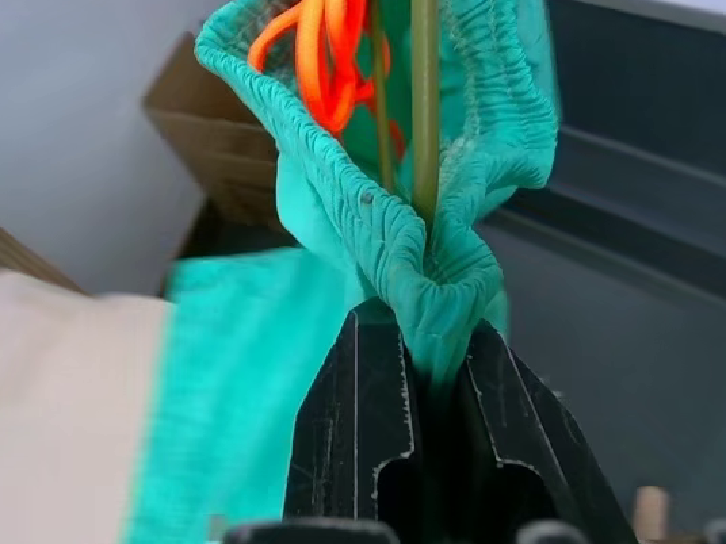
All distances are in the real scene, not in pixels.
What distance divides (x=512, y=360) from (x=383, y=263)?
23 millimetres

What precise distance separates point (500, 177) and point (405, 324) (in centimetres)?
4.9

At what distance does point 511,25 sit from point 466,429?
8.8cm

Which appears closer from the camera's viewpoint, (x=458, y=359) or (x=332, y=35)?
(x=458, y=359)

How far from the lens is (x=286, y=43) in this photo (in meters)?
0.128

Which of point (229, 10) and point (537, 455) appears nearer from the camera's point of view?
point (537, 455)

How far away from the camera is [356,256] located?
8.8 cm

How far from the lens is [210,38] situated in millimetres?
129

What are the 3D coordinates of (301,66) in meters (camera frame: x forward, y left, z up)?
(0.117, 0.013, 0.044)

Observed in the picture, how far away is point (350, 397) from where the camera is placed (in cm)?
6.4

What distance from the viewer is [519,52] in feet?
0.375

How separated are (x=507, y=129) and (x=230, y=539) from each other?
3.81 inches

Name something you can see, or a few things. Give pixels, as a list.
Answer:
- wire hanger (423, 88)

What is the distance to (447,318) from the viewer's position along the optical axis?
68mm

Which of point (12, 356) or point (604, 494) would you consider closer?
point (604, 494)

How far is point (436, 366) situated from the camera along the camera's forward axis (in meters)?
0.069

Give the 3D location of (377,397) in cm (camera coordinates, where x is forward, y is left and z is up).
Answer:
(6.4, -0.2, -1.5)

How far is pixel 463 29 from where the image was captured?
0.115 m
